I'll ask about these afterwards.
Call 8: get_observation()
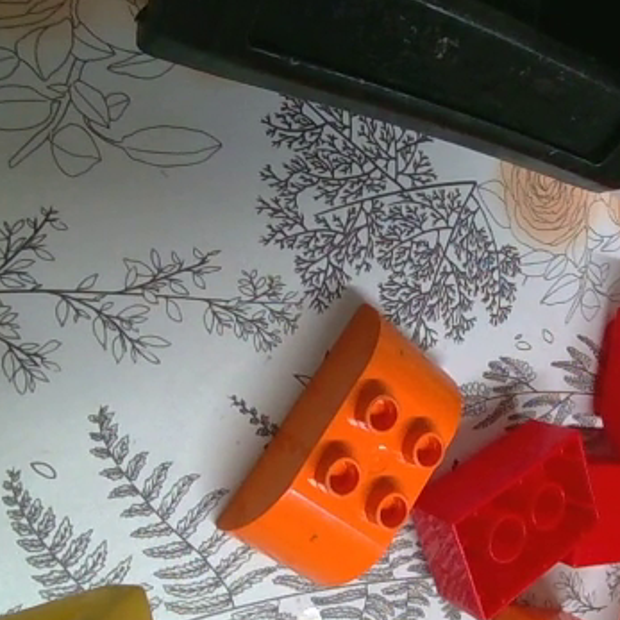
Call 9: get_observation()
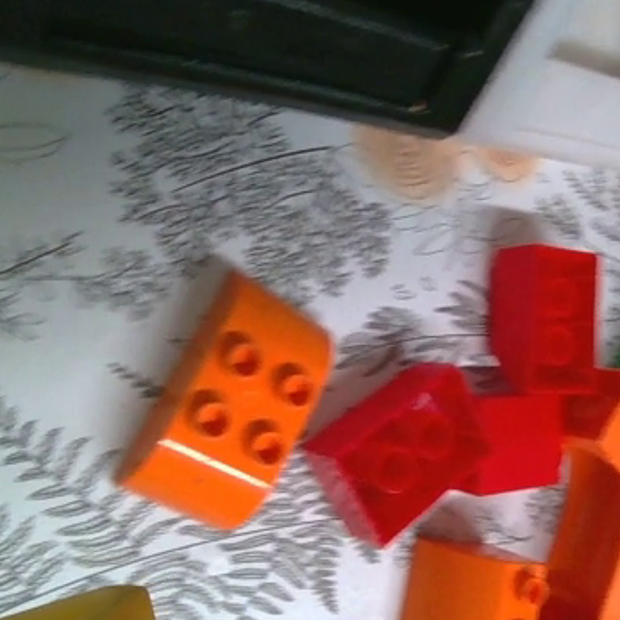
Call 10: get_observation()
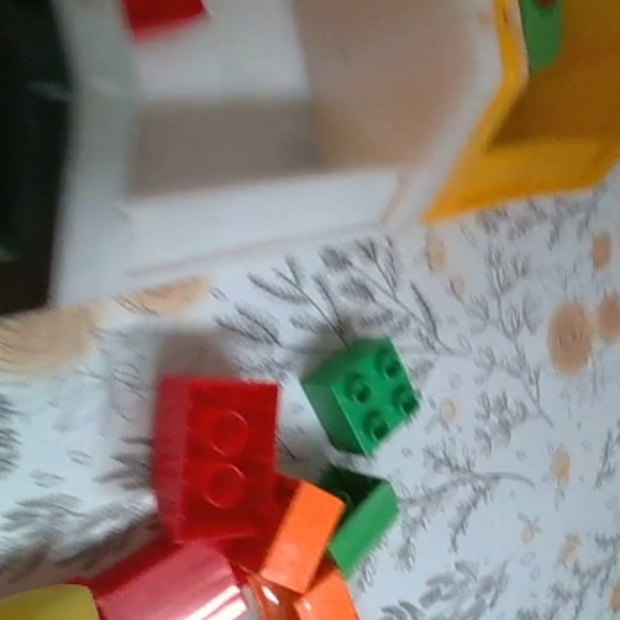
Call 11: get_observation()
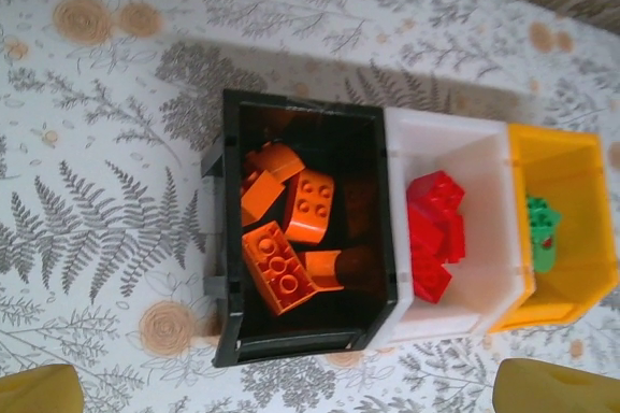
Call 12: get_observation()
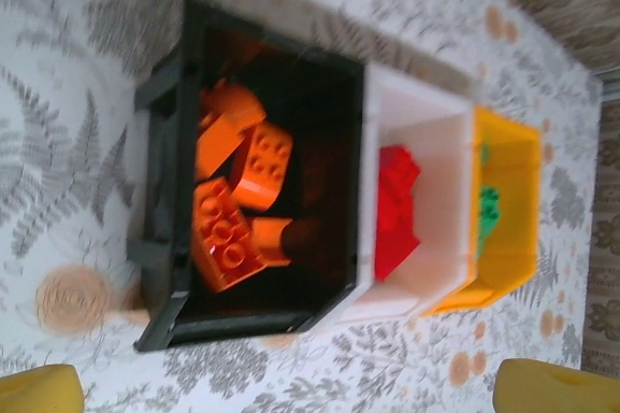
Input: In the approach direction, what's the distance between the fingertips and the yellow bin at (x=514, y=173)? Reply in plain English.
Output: About 0.320 metres.
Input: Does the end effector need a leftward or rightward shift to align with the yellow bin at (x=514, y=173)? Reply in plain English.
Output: right
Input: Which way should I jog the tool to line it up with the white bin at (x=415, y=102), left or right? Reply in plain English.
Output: That's right.
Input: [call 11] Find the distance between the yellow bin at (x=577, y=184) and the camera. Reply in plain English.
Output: 0.397 metres, roughly.
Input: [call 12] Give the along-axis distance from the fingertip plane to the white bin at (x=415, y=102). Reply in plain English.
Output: Close to 0.245 metres.
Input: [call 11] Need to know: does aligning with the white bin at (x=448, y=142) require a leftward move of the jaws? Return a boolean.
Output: false
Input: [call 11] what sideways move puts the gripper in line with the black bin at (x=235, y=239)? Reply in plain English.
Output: That's 0.029 metres to the left.
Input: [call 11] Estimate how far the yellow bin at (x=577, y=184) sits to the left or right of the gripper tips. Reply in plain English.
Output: Probably 0.282 metres to the right.
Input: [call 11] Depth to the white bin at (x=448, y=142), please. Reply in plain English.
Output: Roughly 0.360 metres.
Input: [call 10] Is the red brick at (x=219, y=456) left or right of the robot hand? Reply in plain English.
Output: My answer: left.
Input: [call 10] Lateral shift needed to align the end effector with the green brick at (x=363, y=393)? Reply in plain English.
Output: It's 0.015 metres to the left.
